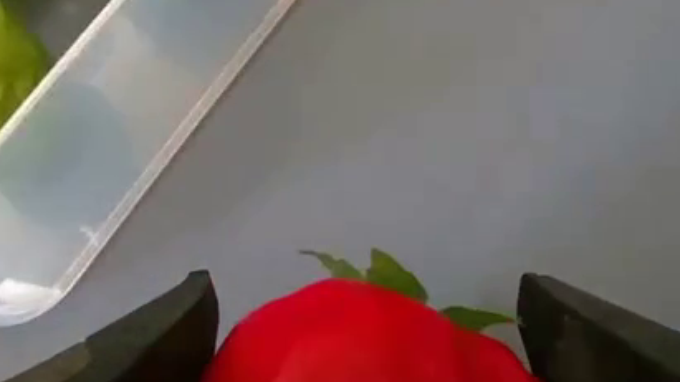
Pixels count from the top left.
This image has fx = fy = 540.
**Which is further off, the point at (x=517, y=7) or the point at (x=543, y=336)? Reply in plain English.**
When the point at (x=517, y=7) and the point at (x=543, y=336) are compared by camera distance, the farther is the point at (x=517, y=7).

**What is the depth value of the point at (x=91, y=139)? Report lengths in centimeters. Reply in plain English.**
The camera sees the point at (x=91, y=139) at a depth of 12.7 centimeters.

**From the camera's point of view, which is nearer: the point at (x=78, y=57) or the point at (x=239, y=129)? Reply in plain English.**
Of the two, the point at (x=78, y=57) and the point at (x=239, y=129), the one nearest the camera is the point at (x=78, y=57).

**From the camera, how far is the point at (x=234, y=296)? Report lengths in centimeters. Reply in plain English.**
Judging by eye, the point at (x=234, y=296) is 13.3 centimeters from the camera.

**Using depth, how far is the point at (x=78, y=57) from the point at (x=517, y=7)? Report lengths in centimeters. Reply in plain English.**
The distance of the point at (x=78, y=57) from the point at (x=517, y=7) is about 11.4 centimeters.

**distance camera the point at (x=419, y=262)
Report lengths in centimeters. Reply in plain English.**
From where the picture was taken, the point at (x=419, y=262) is about 13.2 centimeters away.

